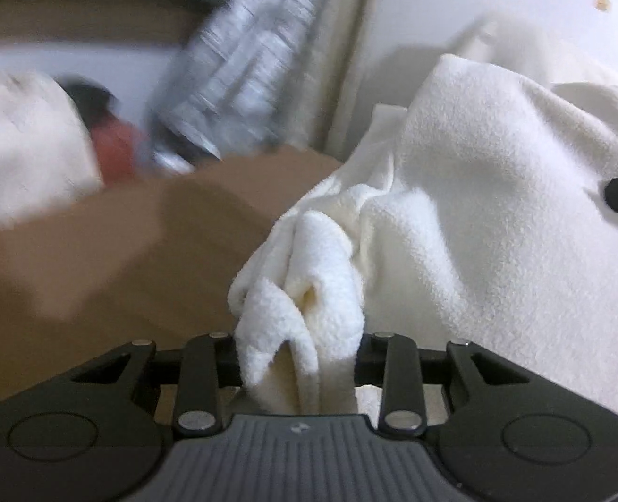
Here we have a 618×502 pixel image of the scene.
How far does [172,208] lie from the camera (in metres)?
0.463

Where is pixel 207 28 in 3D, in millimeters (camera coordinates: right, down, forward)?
(-283, -630, 827)

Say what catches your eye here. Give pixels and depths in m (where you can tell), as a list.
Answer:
- brown table (81,285): 0.301 m
- cream fleece garment (506,209)

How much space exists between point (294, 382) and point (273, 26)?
3.578ft

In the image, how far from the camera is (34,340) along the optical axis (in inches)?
9.08

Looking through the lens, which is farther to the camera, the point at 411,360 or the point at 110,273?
the point at 110,273

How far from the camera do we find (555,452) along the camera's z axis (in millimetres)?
46

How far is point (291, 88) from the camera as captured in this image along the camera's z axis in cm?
111.3

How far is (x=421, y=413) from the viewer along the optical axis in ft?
0.213

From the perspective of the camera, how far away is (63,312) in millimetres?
267

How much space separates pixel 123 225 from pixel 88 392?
0.388 m

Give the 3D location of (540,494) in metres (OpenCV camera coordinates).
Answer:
(0.039, 0.041, 0.039)

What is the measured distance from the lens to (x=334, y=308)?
10.7 cm

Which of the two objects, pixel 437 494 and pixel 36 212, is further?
pixel 36 212

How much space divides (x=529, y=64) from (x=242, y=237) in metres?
0.845

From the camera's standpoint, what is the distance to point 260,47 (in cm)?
93.1

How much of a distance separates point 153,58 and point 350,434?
3.277ft

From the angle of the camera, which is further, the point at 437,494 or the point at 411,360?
the point at 411,360
